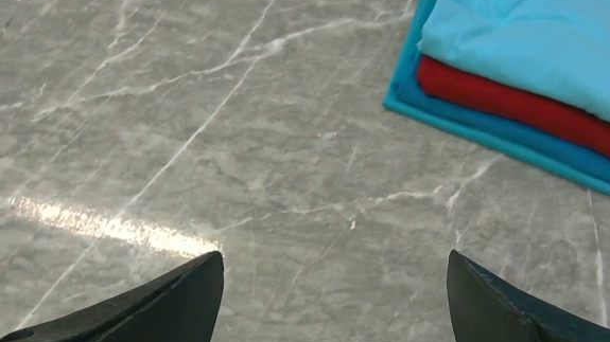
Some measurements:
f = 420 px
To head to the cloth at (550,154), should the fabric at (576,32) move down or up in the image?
down
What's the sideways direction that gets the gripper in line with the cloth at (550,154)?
right
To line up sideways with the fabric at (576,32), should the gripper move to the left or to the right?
right
